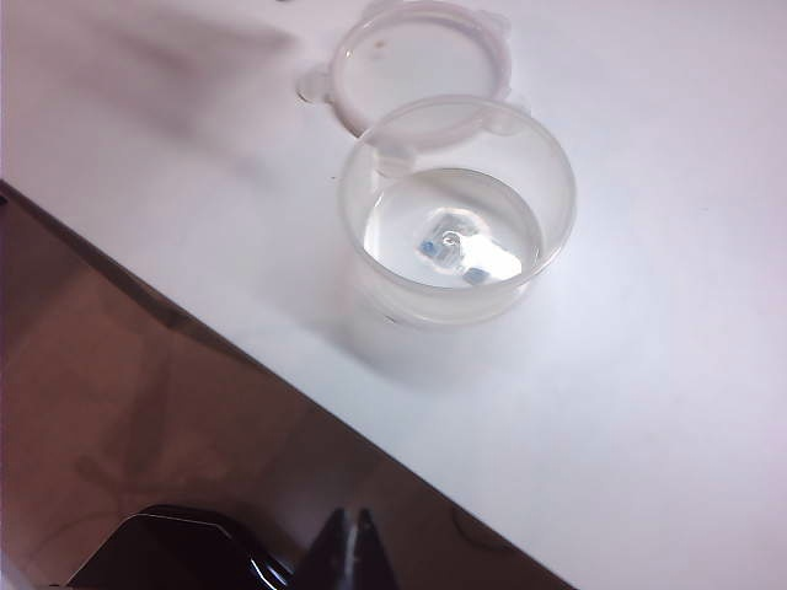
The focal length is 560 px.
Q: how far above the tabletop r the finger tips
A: 0.282 metres
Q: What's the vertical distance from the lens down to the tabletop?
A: 0.384 metres
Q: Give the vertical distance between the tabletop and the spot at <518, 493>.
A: 0.000 metres
